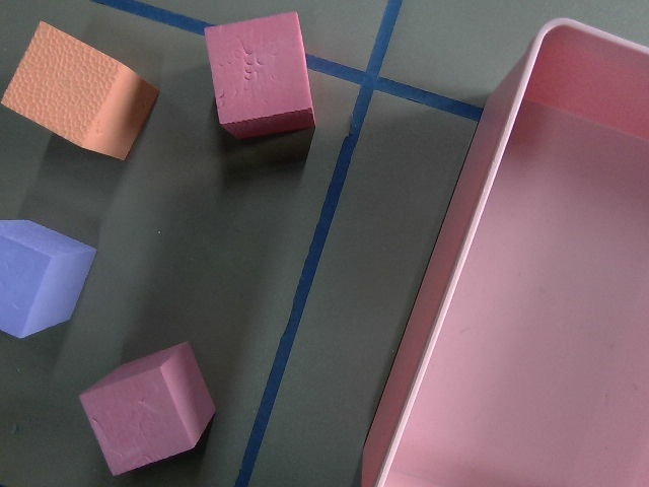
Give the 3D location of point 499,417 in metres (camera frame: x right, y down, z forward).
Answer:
(0.134, 0.136, 0.362)

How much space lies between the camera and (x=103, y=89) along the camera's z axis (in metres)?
0.299

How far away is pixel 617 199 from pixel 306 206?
23.4 cm

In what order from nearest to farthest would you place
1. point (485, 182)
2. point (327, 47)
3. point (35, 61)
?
point (485, 182)
point (35, 61)
point (327, 47)

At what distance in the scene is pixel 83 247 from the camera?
0.355m

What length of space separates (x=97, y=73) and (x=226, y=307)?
0.185 m

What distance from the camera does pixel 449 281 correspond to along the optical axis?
10.19 inches

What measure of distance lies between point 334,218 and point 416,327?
4.04 inches

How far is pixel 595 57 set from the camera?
0.886ft

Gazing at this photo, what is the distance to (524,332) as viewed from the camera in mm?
358

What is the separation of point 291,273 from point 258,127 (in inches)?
4.42

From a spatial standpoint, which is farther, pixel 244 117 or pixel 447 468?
pixel 447 468

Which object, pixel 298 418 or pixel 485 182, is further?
pixel 298 418

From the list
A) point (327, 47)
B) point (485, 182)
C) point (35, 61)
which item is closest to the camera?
point (485, 182)

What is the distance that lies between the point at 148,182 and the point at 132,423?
0.572 feet

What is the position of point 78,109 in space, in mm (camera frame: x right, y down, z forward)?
(-158, -85, 299)

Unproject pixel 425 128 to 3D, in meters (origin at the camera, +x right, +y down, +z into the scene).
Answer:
(0.075, -0.086, 0.354)

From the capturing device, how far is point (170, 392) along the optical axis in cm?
31.2

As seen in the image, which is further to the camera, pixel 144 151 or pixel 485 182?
pixel 144 151

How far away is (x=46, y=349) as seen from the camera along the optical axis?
371mm

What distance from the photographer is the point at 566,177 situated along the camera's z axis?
352 millimetres

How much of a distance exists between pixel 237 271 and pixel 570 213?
256 mm

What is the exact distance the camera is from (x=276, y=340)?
0.366 metres
